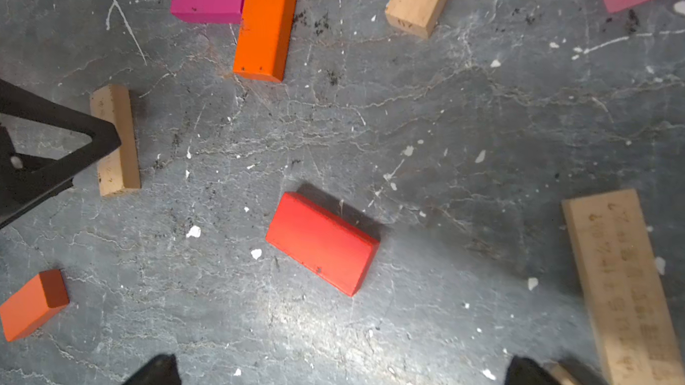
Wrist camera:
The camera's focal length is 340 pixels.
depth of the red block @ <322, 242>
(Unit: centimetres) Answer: roughly 18.6 cm
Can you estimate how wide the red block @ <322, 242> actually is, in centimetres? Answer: roughly 3.2 cm
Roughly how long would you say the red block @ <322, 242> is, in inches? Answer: roughly 2.4 in
